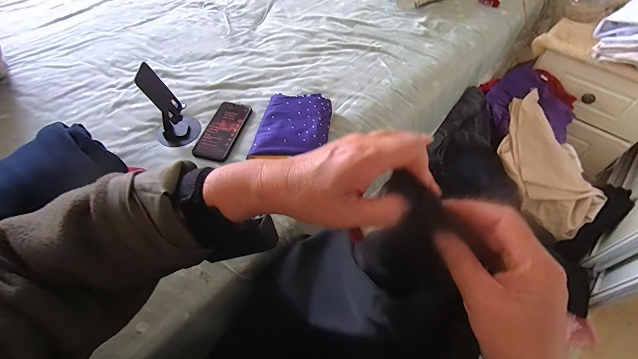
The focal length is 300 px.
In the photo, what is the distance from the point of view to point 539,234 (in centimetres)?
84.1

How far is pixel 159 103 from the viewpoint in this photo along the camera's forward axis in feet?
2.036

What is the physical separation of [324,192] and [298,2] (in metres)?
1.069

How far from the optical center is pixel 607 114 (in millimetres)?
957

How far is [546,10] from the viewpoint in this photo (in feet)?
3.858

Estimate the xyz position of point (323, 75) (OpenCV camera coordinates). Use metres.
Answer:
(0.011, -0.274, 0.799)

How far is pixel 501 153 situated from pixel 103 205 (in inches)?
38.65

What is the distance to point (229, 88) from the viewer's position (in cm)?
76.8

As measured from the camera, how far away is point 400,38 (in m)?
0.910

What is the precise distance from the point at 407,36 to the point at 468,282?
879mm

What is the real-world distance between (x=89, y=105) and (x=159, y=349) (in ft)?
2.011

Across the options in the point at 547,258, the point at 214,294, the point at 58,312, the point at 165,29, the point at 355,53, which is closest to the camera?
the point at 547,258

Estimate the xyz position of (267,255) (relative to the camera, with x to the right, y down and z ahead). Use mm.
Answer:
(-96, 144, 571)

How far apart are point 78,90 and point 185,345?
693mm

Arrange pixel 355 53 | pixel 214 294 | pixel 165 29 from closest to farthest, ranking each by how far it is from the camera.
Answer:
pixel 214 294 → pixel 355 53 → pixel 165 29

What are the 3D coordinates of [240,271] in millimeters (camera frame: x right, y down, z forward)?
(-137, 160, 530)

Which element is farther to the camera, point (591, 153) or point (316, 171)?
point (591, 153)

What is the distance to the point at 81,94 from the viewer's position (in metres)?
0.768

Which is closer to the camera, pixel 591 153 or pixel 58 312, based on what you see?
pixel 58 312

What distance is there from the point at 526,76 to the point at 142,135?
117.4 centimetres

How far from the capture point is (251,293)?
57.9 centimetres

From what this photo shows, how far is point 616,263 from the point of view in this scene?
30.28 inches

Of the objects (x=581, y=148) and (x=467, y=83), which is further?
(x=581, y=148)
